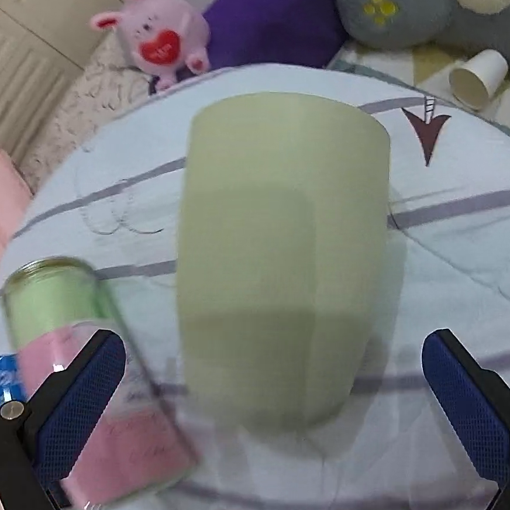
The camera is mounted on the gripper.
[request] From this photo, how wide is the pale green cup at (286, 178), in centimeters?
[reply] 6.7 cm
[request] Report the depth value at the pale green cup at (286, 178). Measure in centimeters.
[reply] 10.1 cm
